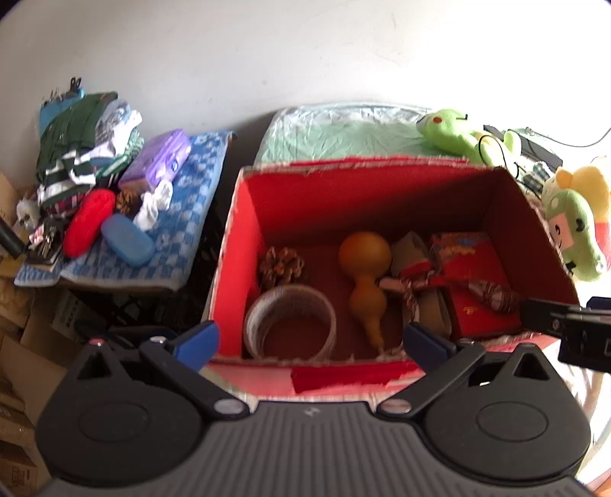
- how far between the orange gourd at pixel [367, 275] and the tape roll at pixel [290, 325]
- ~0.10 m
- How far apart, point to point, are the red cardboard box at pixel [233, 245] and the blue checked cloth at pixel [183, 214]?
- ~0.28 m
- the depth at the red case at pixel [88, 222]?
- ~0.41 m
